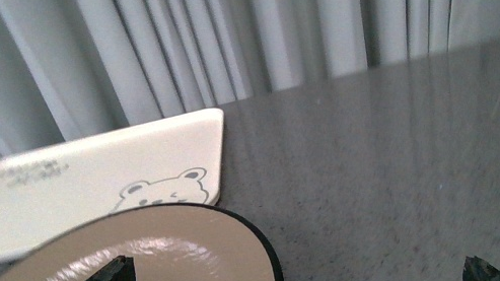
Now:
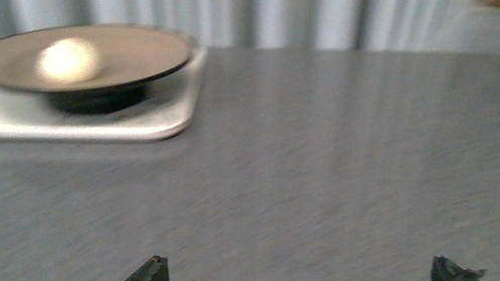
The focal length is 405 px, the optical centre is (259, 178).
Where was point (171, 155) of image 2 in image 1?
hidden
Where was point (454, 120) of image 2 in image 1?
[495, 117]
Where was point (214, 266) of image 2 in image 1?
out of view
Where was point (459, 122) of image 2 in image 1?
out of view
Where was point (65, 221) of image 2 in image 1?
out of view
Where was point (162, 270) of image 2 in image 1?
on the gripper
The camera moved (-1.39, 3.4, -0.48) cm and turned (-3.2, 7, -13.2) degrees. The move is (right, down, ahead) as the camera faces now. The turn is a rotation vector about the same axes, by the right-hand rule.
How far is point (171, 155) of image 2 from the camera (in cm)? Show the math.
Same point in image 1: hidden, so can't triangulate
Estimated depth: about 38.6 cm
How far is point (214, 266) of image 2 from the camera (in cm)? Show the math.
Same point in image 1: out of view, so can't triangulate
Estimated depth: about 26.5 cm
